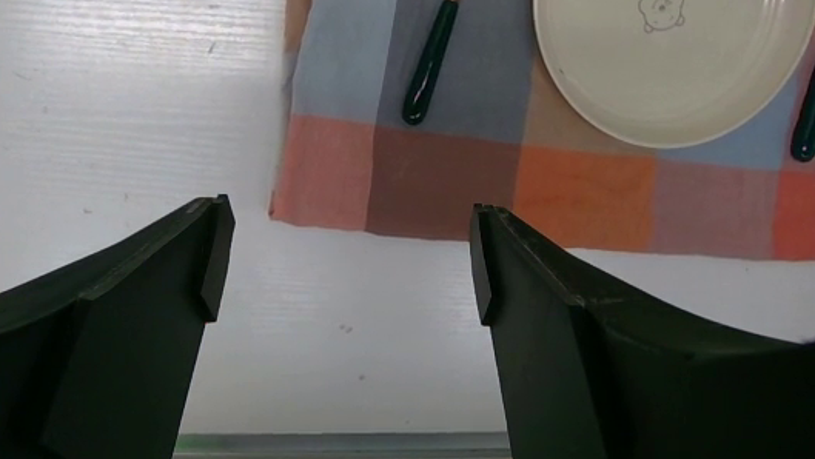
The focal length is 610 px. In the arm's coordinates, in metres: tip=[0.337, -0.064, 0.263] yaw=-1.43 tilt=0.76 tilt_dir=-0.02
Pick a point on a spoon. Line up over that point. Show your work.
Spoon: pixel (808, 131)
Spot straight below the gripper: (306, 123)
Gap right in the image ~ 0.362 m
Gap up in the image ~ -0.009 m
Image right, in the arm's axes = (cos(yaw), sin(yaw)) = (cos(-1.43), sin(-1.43)) = (0.140, -0.990)
Image up, in the arm's axes = (-sin(yaw), cos(yaw)) = (0.990, 0.140)
Move = gap right * image right + gap up * image up = 0.362 * (0.140, -0.990) + (-0.009) * (0.990, 0.140) = (0.042, -0.360) m
Target = tip + move = (0.337, -0.064) + (0.042, -0.360) = (0.379, -0.424) m
Distance to move = sqrt(0.042**2 + (-0.360)**2) = 0.362 m
Already lined up (within 0.02 m)? 0.362 >= 0.02, so no
